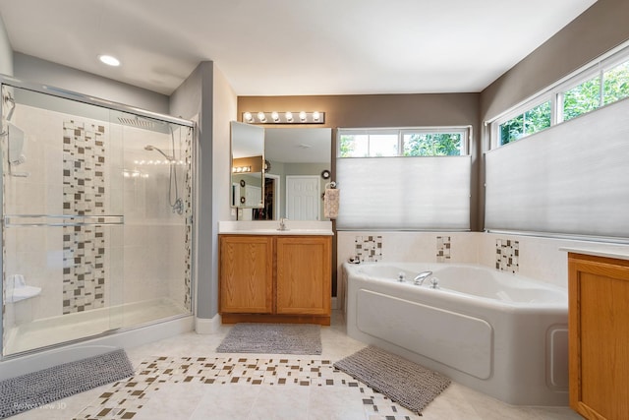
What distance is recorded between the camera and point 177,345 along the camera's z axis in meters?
2.11

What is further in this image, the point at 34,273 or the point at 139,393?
the point at 34,273

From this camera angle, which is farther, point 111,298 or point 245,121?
point 245,121

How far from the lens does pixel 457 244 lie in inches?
113

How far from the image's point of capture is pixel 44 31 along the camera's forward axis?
6.52 ft

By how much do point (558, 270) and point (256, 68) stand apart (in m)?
3.02

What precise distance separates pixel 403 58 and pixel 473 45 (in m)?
0.53

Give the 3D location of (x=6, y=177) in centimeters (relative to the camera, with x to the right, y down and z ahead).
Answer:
(-207, -22, 174)

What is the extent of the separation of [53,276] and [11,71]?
175cm

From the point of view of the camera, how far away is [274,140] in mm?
2979

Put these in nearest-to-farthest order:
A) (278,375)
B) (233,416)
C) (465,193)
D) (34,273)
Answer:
1. (233,416)
2. (278,375)
3. (34,273)
4. (465,193)

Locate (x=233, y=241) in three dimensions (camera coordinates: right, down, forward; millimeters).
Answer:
(-780, 302, 2486)

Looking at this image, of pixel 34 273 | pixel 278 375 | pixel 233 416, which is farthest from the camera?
pixel 34 273

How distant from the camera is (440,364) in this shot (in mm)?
1722

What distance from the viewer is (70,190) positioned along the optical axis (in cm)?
218

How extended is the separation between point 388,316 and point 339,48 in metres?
2.19

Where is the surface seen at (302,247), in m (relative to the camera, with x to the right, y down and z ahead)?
(-0.12, 0.36, 2.48)

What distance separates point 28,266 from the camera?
200 cm

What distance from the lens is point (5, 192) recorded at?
1.71 metres

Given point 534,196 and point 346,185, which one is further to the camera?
point 346,185

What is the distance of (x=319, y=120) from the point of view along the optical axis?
2.99 metres

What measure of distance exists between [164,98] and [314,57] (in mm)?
1839

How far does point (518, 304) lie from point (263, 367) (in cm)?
167
